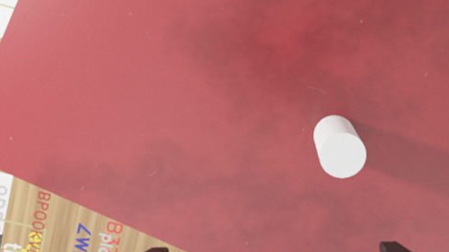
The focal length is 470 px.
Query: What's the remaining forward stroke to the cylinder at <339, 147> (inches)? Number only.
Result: 4.7
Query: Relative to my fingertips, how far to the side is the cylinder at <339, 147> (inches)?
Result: right 1.3
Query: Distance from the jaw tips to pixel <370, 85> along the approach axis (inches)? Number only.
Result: 6.4
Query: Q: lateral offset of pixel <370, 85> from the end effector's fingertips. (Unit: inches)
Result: right 2.3
